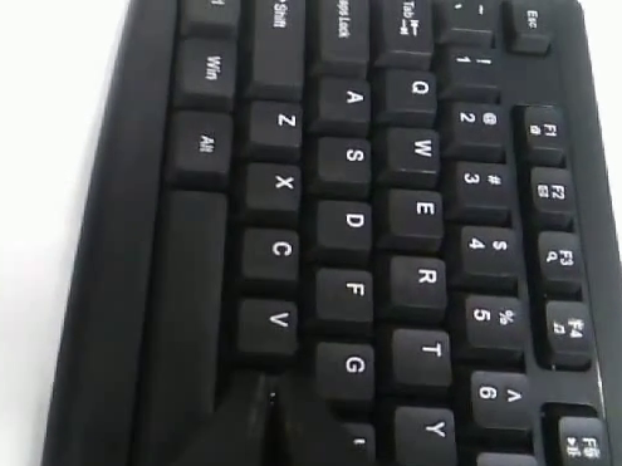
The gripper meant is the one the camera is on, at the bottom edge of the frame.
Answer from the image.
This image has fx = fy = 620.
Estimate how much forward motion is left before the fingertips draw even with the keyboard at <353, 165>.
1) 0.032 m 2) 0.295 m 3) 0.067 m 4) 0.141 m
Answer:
3
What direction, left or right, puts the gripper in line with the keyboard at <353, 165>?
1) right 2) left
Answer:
1
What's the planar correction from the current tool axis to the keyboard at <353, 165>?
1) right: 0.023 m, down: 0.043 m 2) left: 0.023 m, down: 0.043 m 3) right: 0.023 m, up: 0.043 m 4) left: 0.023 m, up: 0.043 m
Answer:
3
